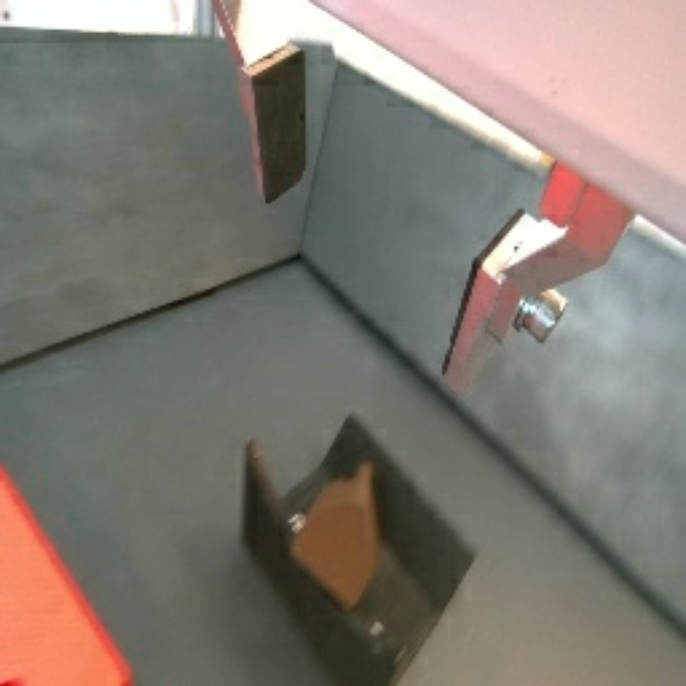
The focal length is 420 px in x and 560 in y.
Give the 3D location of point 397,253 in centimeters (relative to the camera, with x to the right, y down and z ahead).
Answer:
(7.1, -7.8, 47.2)

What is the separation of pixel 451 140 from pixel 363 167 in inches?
4.19

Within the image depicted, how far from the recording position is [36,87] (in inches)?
14.27

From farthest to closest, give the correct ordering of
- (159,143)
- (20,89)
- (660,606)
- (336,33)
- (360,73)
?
(336,33) → (360,73) → (159,143) → (20,89) → (660,606)

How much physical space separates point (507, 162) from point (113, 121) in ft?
1.321

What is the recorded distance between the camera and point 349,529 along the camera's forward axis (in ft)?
0.701

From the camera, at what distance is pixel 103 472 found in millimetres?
302

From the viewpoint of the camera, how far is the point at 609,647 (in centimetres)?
29.4

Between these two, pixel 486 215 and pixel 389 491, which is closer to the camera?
pixel 389 491

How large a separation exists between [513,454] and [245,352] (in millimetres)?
261

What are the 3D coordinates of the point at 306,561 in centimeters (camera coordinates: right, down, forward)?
(-1.5, 8.3, 21.6)

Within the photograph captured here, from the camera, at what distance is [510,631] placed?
0.287 m

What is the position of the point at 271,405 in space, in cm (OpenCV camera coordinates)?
(-5.6, 4.0, 37.5)

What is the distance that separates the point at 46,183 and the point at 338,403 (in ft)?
0.971

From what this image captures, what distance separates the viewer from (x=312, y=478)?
0.327 m

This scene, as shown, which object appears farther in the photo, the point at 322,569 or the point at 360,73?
the point at 360,73

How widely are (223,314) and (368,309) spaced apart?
157 millimetres

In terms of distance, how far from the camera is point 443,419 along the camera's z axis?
0.406 m

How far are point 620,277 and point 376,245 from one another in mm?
241

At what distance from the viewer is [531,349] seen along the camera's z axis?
0.394 meters

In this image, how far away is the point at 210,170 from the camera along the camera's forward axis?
0.455 meters

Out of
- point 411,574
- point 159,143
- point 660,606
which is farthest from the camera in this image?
point 159,143

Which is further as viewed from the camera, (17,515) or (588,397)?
(588,397)
